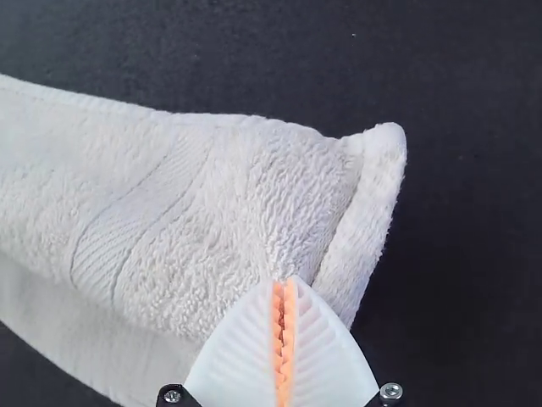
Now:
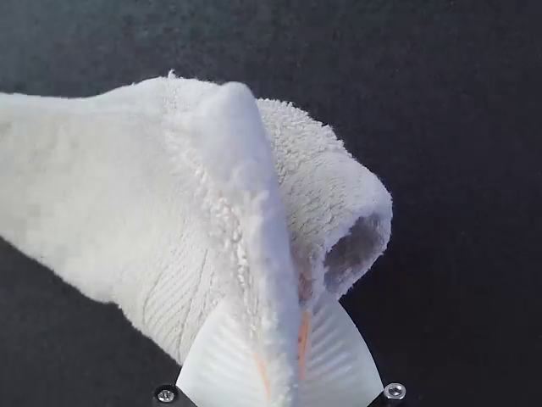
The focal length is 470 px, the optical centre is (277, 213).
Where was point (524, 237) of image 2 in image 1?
[391, 281]
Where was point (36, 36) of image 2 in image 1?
out of view
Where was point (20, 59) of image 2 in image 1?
out of view
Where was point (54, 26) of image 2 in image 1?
out of view
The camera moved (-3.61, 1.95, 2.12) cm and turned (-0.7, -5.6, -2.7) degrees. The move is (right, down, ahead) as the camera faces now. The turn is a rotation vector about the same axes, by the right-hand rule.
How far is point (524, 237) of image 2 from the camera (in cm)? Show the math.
Same point in image 1: (391, 281)
Lens distortion: too large to triangulate
Depth ≈ 16.8 cm
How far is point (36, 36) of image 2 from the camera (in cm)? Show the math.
Same point in image 1: out of view, so can't triangulate
Depth ≈ 30.6 cm
